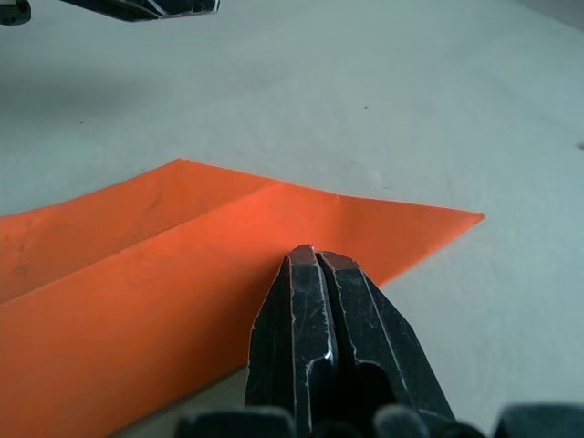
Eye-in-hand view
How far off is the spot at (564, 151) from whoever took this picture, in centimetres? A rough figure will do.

13 centimetres

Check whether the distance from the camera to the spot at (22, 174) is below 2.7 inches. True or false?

False

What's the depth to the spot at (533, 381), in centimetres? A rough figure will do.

9 centimetres

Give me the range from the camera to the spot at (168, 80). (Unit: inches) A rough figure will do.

7 inches

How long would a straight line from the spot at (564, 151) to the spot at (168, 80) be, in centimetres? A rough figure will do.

17 centimetres

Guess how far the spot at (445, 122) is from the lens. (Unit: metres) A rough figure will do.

0.14 metres

